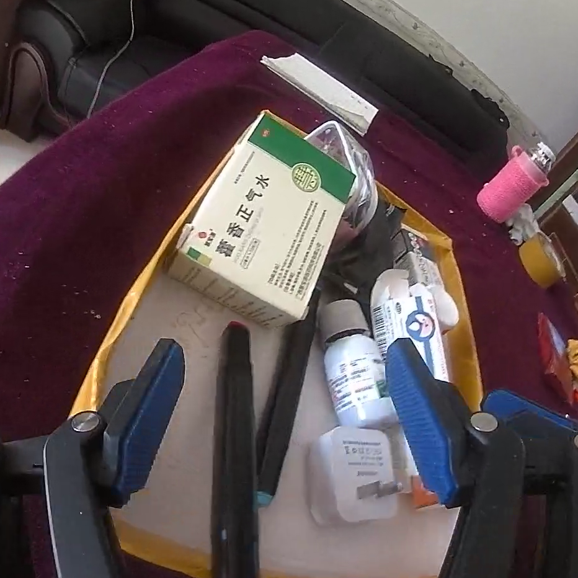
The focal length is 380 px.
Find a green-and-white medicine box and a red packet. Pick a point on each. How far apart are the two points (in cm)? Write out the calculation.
Green-and-white medicine box: pixel (262, 227), depth: about 18.8 cm
Red packet: pixel (556, 345), depth: about 42.2 cm
Gap in the image plane: about 42.3 cm
Depth gap = 42.2 - 18.8 = 23.4 cm
Distance = sqrt(gap in the image plane^2 + depth gap^2) = sqrt(42.3^2 + 23.4^2) = 48.3 cm
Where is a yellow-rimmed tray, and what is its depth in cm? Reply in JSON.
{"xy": [106, 358], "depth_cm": 11.9}
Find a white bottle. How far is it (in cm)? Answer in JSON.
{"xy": [351, 370], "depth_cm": 19.2}
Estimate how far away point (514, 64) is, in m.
1.443
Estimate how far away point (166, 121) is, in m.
0.277
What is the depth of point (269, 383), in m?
0.192
